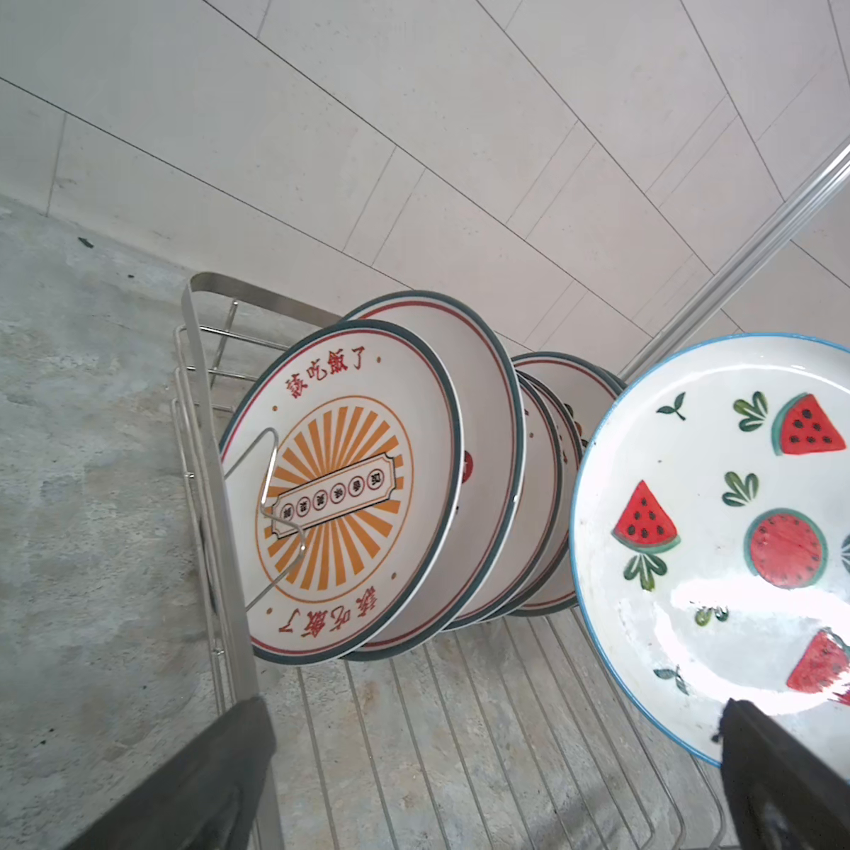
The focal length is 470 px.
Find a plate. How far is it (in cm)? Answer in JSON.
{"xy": [357, 405], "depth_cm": 28.2}
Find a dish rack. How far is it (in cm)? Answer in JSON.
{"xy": [480, 739], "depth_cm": 34.2}
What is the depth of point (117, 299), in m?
0.382
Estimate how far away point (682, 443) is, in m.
0.259
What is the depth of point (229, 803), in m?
0.077
